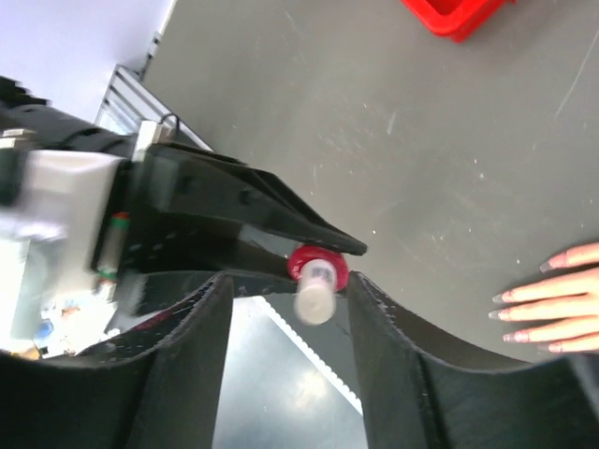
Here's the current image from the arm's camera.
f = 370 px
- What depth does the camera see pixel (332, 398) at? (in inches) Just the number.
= 18.9
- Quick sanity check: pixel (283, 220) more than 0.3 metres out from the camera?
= No
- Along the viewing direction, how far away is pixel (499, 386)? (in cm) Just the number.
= 4.3
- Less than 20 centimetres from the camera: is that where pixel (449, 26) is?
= No
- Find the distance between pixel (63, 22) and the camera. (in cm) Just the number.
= 57.8
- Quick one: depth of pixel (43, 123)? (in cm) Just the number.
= 19.5
